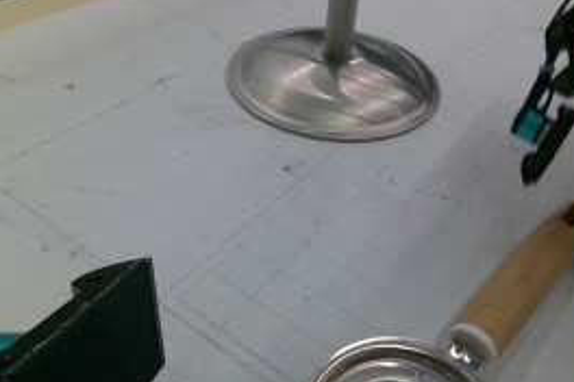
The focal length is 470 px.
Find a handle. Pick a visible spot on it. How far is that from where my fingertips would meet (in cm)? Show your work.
Where the fingertips would meet: pixel (377, 283), depth ~ 11.4 cm
Handle: pixel (494, 315), depth ~ 18.8 cm
Ahead = object depth - fingertip depth = 18.8 - 11.4 = 7.4 cm
Right of the fingertips ~ 5.3 cm
Down from the fingertips ~ 1.8 cm
Straight-line distance = sqrt(ahead**2 + right**2 + down**2) = sqrt(7.4**2 + 5.3**2 + 1.8**2) = 9.3 cm
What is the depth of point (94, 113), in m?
0.278
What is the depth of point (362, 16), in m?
0.407
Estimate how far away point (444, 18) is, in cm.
42.5
